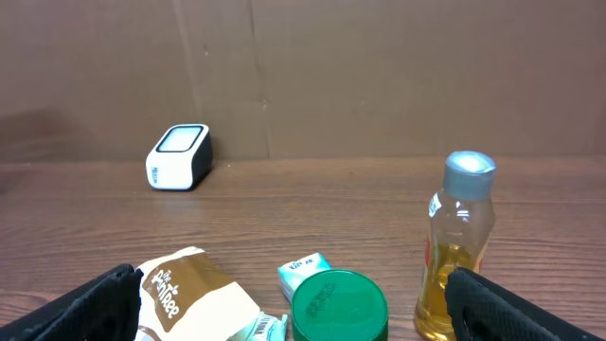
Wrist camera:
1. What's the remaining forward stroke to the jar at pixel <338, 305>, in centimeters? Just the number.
7.9
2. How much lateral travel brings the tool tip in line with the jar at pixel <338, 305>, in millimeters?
26 right
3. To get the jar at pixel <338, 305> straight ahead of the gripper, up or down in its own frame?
down
